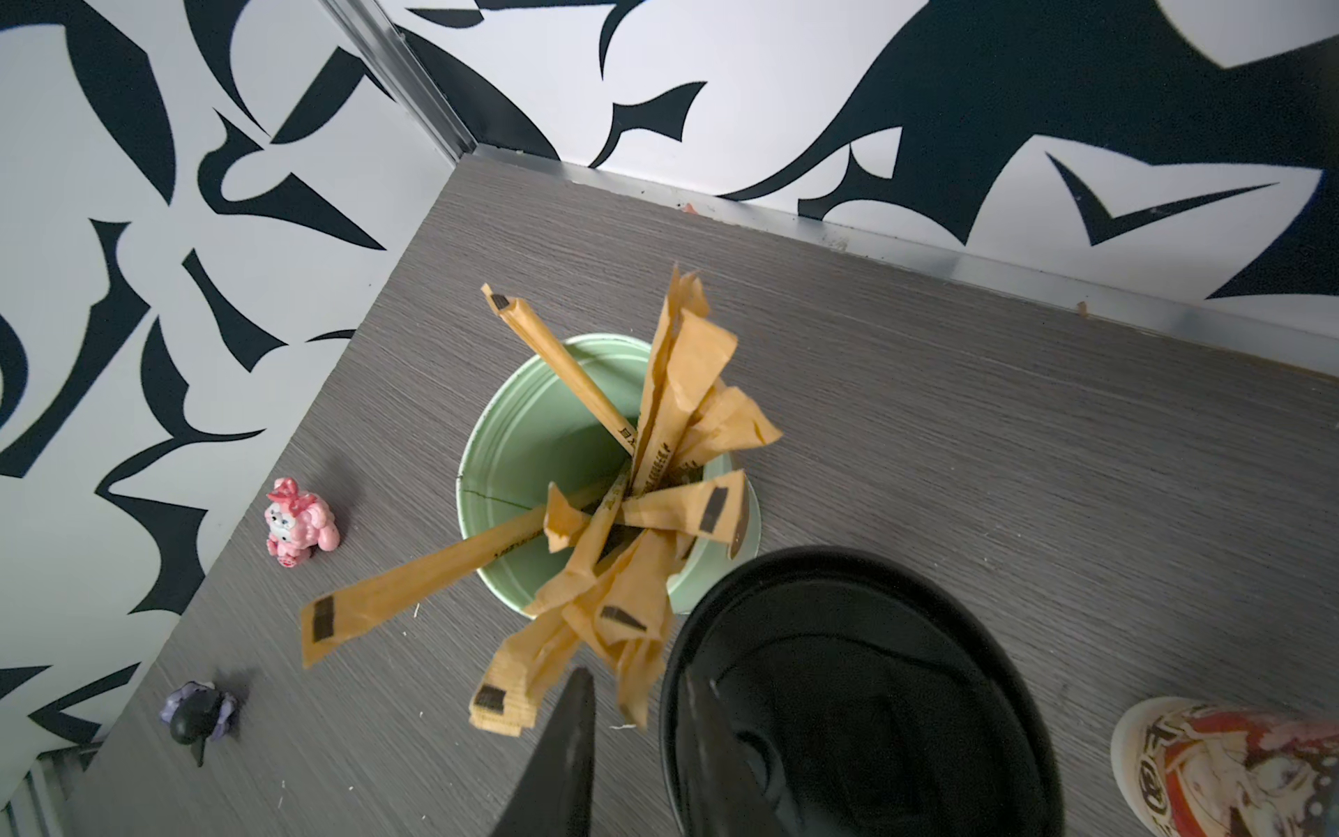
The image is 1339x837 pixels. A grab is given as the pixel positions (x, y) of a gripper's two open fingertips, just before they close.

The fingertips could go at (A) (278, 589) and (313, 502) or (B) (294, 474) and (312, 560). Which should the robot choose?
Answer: B

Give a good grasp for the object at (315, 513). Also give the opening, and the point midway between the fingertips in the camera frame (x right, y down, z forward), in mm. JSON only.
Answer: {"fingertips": [[299, 570], [312, 473]], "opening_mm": 79, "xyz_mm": [-292, 79, 406]}

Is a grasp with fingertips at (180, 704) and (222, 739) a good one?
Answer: Yes

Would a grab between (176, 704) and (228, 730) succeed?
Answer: Yes

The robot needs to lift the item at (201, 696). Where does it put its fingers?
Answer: [[180, 748], [247, 682]]

